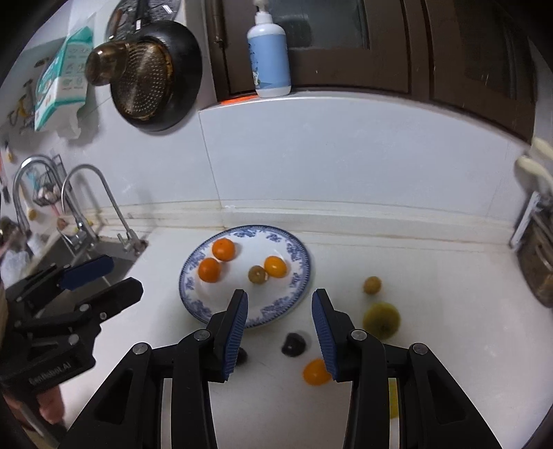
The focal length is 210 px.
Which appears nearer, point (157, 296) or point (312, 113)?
point (312, 113)

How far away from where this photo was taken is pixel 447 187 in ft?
0.950

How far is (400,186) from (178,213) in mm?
454

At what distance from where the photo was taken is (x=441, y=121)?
0.734 ft

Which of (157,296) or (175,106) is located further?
(157,296)

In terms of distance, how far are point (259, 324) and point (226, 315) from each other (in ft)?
0.582

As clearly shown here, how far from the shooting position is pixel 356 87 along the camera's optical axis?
0.921ft

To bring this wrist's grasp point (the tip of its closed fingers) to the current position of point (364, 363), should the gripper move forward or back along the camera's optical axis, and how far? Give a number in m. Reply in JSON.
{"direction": "back", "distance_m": 0.070}

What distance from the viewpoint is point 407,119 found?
242mm

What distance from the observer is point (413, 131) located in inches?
9.87

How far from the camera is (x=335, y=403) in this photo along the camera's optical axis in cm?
17.5

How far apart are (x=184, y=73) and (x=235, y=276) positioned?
337 mm

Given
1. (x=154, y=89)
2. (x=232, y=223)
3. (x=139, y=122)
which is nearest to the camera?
(x=154, y=89)

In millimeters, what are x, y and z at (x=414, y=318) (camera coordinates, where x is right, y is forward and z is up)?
(187, 238, -114)

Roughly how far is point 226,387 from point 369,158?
380mm

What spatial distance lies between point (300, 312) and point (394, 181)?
10.24 inches

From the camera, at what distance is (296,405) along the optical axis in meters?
0.179

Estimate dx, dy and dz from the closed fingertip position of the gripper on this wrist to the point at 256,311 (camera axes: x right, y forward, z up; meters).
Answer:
(-0.032, 0.145, -0.064)

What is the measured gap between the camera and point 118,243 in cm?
46.5

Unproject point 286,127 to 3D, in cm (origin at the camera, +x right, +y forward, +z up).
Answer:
(0.9, 29.7, 16.8)

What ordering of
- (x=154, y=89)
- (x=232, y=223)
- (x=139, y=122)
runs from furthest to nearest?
(x=232, y=223), (x=139, y=122), (x=154, y=89)

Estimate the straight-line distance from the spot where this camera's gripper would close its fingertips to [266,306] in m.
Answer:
0.161

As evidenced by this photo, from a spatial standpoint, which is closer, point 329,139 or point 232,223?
point 329,139

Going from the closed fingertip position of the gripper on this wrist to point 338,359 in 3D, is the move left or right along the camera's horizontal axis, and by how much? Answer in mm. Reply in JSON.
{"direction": "right", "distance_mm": 21}

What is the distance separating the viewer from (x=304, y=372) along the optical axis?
196 millimetres

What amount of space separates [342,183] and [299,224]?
0.110 meters

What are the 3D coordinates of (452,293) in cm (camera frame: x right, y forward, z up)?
(27.9, 25.2, -9.1)
